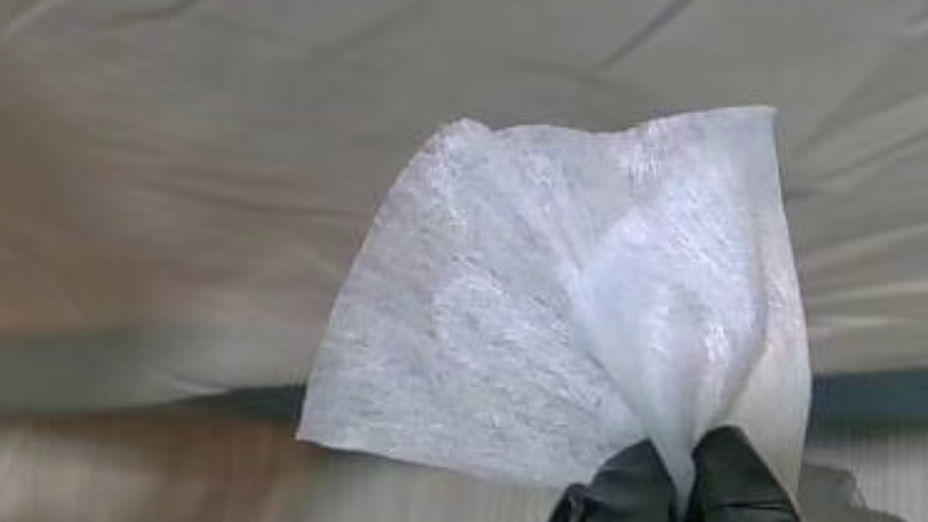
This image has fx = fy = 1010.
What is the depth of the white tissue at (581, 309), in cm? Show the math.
Physical span ≈ 5.7 cm
Opposite edges: (330, 321), (798, 299)
Apparent span = √((798 − 330)² + (321 − 299)²) = 469 px
Distance = focal length × physical span / apparent span = 1010 × 5.7 / 469 = 12.3 cm
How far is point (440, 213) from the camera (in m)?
0.117
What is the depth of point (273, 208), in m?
0.292
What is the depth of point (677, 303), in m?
0.109
